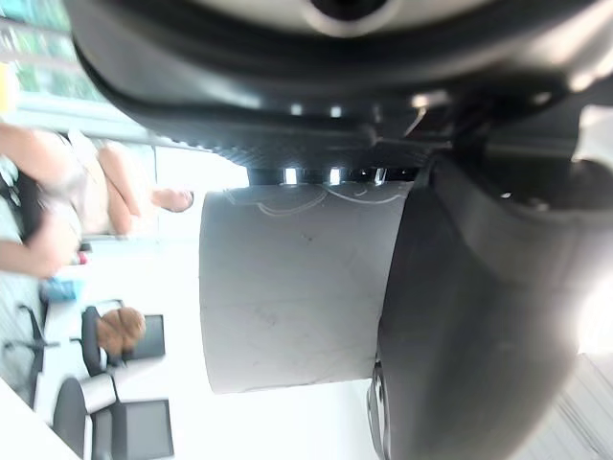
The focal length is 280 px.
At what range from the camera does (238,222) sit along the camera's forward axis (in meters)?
0.078

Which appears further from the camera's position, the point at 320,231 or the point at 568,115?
the point at 320,231

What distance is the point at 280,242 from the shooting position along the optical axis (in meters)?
0.078

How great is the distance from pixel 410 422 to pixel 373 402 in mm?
18

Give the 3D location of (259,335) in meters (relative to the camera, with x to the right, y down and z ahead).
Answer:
(-0.016, 0.024, 0.077)

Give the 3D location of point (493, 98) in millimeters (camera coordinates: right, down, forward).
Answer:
(28, -24, 46)

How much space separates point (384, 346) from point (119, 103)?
0.254 feet

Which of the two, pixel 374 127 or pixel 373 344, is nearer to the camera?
pixel 374 127

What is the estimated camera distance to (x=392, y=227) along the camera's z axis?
0.265 feet

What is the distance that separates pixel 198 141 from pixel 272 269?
0.115 feet

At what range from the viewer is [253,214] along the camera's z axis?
0.080 meters

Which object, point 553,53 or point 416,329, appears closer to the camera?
point 553,53

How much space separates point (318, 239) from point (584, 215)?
5.4 centimetres

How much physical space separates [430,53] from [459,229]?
27mm

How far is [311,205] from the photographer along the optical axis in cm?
8.1

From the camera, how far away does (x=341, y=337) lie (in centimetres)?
7.8

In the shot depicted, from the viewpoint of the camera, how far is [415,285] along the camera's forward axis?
61 millimetres

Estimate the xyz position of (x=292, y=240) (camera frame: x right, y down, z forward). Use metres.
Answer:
(-0.007, -0.001, 0.078)

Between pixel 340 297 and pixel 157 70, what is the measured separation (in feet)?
0.199

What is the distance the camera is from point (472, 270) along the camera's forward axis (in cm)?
4.8

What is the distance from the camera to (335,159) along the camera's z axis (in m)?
0.072
